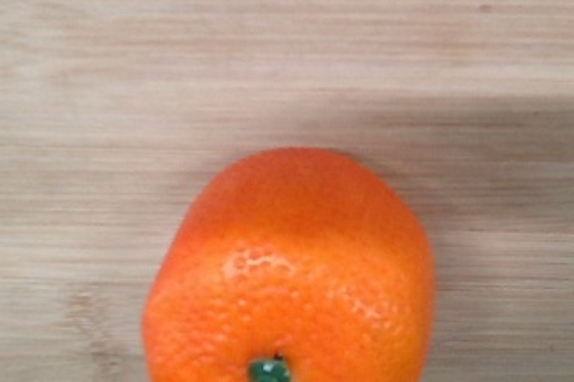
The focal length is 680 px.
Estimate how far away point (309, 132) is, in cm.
17.9
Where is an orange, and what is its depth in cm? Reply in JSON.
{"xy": [288, 305], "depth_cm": 13.3}
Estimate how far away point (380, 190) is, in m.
0.163
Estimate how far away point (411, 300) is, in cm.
14.3
